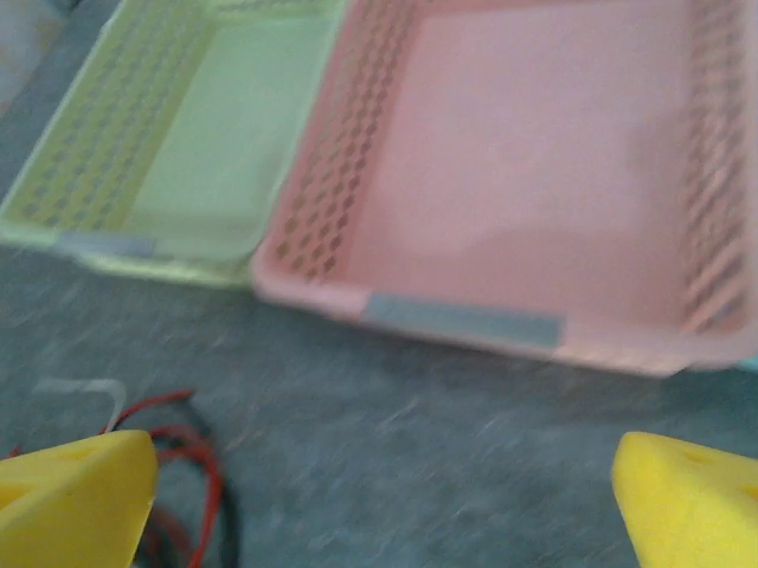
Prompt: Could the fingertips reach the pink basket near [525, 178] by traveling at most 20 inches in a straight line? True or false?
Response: True

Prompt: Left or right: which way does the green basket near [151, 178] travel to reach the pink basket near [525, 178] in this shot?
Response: Right

